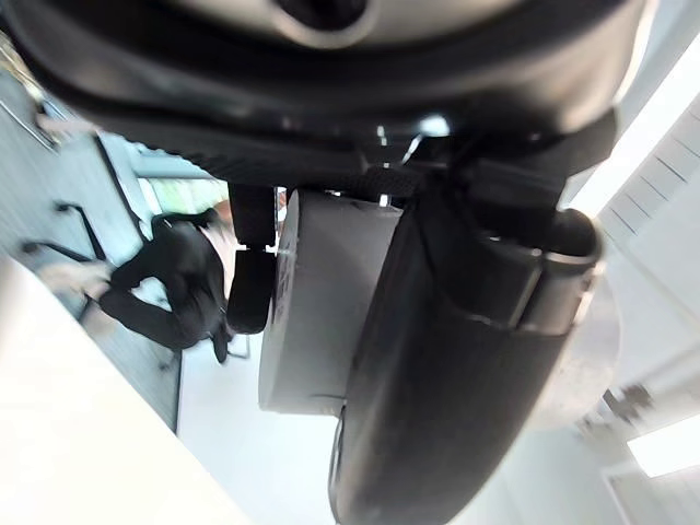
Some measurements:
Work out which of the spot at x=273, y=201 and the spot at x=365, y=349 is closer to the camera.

spot at x=365, y=349

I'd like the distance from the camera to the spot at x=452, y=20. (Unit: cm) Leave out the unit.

4.0

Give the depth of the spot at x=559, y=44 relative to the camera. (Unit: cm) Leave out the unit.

4.1

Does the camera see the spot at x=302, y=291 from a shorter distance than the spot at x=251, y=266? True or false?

True.

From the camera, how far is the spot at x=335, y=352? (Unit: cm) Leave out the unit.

8.7

